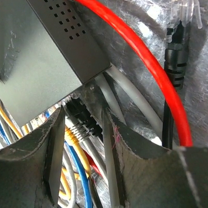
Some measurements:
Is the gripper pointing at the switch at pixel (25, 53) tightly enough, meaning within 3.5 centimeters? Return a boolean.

False

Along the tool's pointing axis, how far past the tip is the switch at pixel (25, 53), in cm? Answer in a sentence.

For the fingertips to be even with the switch at pixel (25, 53), the arm must advance 2.2 centimeters.

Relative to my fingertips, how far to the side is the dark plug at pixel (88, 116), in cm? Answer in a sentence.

Seen from the wrist camera, the dark plug at pixel (88, 116) is offset from the fingertips by 0.4 centimeters to the right.

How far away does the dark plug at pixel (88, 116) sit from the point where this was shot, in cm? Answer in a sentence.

Looking through the camera, the dark plug at pixel (88, 116) is about 15.6 centimeters away.

